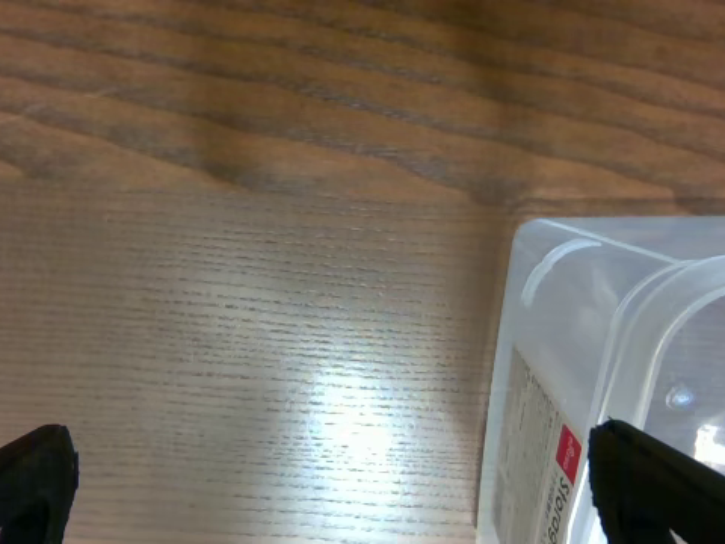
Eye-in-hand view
Counting only the direction the gripper points, the container at column 666, row 319 is ahead of the jaw tips by 4 inches.
To center on the container at column 666, row 319, the arm must translate right.
